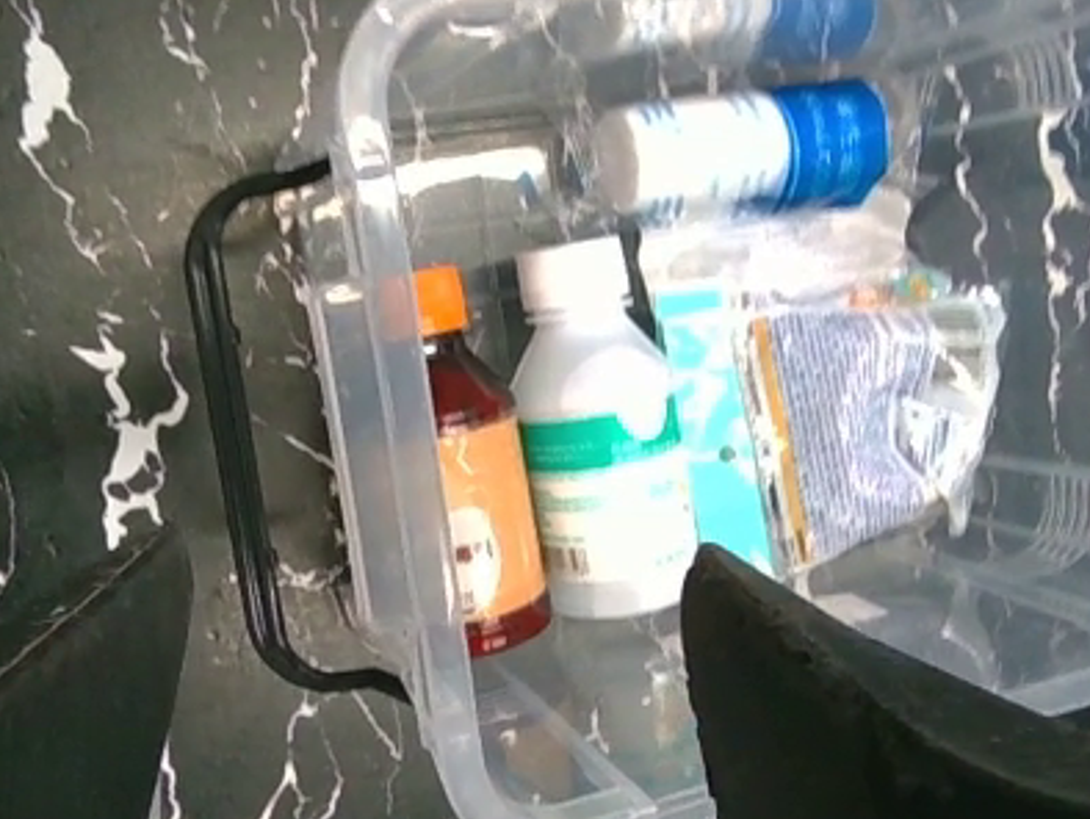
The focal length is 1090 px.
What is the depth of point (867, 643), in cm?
10.4
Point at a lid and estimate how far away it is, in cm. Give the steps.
Pixel: (568, 278)
Edges: (522, 286), (626, 268)
Apparent span = sqrt((626 - 522)^2 + (286 - 268)^2) = 106 px
Physical span: about 2.8 cm
Distance from the camera = focal length * physical span / apparent span = 1090 * 2.8 / 106 = 28.8 cm
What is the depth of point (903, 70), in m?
0.33
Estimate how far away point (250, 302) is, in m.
0.30
